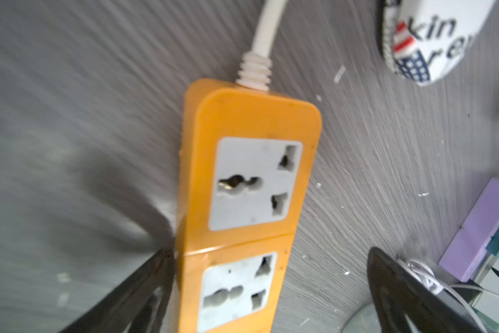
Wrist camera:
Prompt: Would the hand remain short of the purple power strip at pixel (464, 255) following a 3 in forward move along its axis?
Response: yes

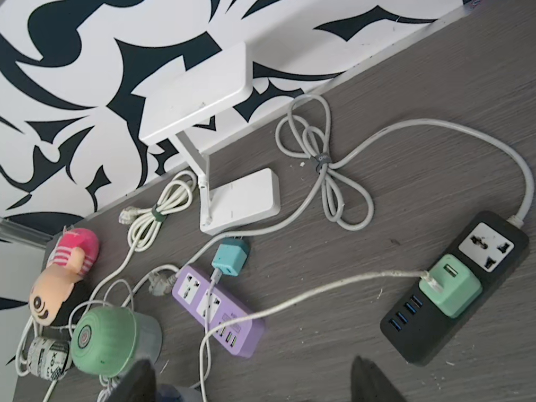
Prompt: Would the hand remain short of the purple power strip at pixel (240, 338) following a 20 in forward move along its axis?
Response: no

